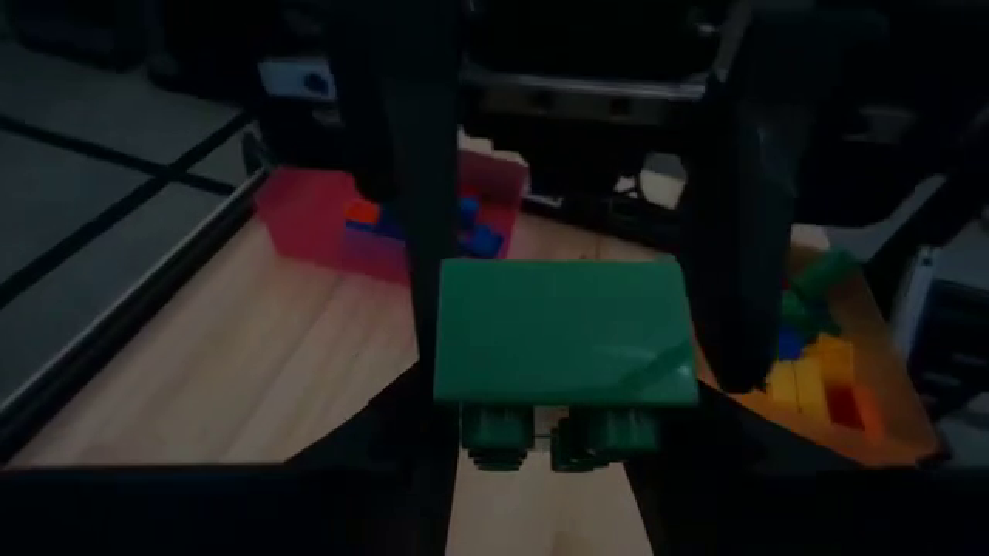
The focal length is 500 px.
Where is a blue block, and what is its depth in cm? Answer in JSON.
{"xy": [791, 340], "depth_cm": 49.0}
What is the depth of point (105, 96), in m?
2.111
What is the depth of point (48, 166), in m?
1.770
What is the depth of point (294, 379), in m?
0.428
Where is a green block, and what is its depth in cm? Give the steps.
Position in the image: (564, 332)
Edge pixels: (438, 332), (691, 332)
Size in pixels = 691 - 438 = 253 px
Physical size ~ 3.2 cm
Distance = focal length * physical size / size in pixels = 500 * 3.2 / 253 = 6.3 cm
